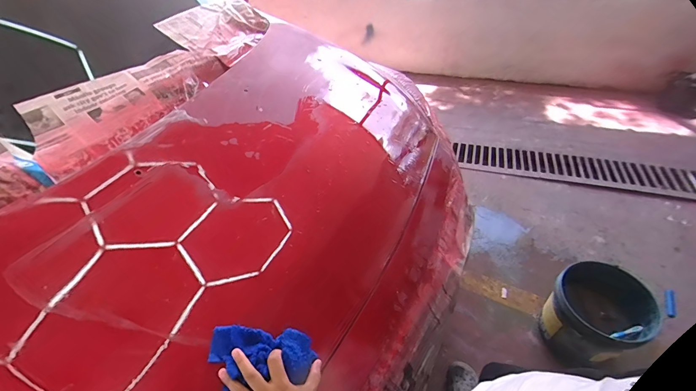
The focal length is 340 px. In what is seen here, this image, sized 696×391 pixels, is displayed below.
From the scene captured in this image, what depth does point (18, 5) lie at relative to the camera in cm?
176.3

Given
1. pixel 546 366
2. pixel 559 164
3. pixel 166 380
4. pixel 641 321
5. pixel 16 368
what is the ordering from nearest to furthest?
pixel 166 380
pixel 16 368
pixel 641 321
pixel 546 366
pixel 559 164

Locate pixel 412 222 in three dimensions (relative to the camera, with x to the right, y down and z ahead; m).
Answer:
(0.182, 0.076, 0.941)

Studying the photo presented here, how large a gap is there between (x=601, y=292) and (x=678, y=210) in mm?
1215

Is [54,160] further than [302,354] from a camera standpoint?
Yes

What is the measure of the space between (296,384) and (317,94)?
0.830 meters

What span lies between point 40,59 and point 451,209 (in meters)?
2.212

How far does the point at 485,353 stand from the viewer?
145.9 cm

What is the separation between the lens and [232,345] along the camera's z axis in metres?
0.608

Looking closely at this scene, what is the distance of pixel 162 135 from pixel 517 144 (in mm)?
2312

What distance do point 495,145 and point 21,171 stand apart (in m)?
2.544

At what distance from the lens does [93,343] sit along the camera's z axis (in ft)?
1.980

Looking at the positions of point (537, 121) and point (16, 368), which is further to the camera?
point (537, 121)

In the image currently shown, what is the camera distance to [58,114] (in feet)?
2.886

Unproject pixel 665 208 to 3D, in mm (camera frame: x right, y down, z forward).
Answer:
(1897, 79, 2001)

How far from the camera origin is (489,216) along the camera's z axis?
190.9cm

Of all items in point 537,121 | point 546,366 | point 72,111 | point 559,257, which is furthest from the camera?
point 537,121

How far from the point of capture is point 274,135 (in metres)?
0.923

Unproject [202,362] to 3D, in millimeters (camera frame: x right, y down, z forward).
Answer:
(-255, 294, 588)

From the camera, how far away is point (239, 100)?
1.015 m

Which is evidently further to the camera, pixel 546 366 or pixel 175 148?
pixel 546 366

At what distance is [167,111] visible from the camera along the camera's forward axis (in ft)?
3.145

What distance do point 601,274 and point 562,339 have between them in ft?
0.997
